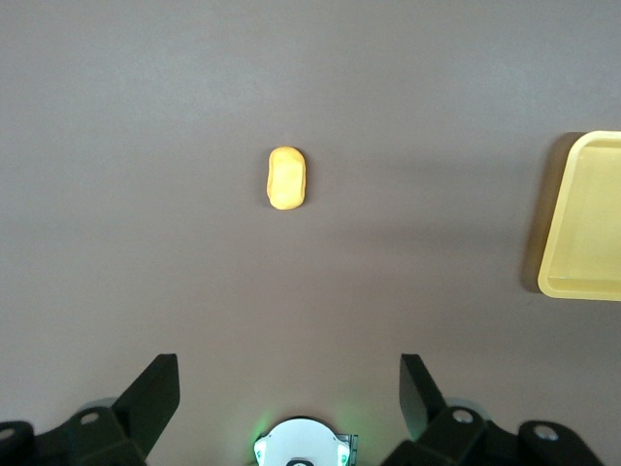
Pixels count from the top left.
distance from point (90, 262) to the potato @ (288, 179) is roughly 38.2 cm
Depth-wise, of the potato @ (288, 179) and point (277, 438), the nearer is the potato @ (288, 179).
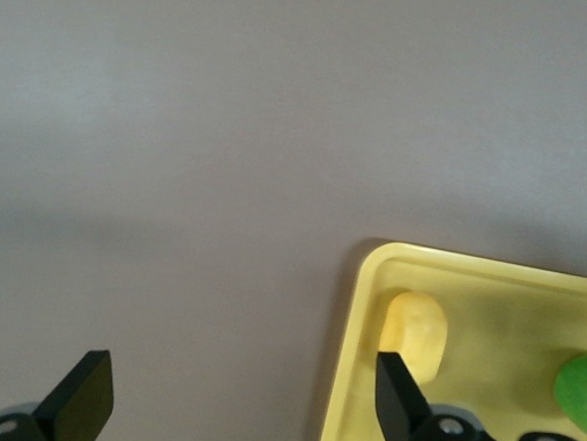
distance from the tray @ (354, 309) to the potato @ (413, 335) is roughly 6.1 cm
